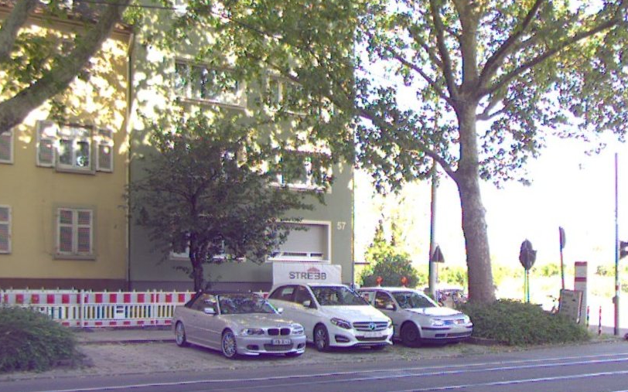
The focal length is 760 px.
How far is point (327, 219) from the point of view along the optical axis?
3243 centimetres

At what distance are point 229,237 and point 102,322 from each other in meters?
9.54

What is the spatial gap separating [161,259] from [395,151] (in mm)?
11558

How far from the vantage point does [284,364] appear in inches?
521

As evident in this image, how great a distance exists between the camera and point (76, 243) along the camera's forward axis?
2714cm

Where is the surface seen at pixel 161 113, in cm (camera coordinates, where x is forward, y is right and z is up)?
(2862, -565, 289)

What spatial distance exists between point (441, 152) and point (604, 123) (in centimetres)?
747

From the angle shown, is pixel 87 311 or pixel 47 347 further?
pixel 87 311

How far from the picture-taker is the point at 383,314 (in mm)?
17951

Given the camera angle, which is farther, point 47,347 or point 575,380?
point 47,347

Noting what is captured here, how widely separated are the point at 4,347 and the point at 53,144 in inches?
598

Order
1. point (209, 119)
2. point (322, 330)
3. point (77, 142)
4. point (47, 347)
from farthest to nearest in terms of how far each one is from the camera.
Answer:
point (77, 142) → point (209, 119) → point (322, 330) → point (47, 347)

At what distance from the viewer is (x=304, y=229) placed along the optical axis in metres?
32.1

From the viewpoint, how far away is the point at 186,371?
12.2m

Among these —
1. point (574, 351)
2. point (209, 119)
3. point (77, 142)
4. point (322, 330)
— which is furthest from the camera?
point (77, 142)

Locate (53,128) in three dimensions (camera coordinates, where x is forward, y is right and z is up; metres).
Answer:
(27.17, -9.14, 2.23)

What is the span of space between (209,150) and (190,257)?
4041mm

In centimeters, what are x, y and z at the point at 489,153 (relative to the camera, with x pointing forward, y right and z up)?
(2258, 517, 118)

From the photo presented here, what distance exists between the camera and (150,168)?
25329mm

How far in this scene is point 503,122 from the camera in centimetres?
2526

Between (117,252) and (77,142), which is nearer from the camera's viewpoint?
(117,252)

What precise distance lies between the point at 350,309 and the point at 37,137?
47.7 feet

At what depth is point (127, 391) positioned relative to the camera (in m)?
9.55
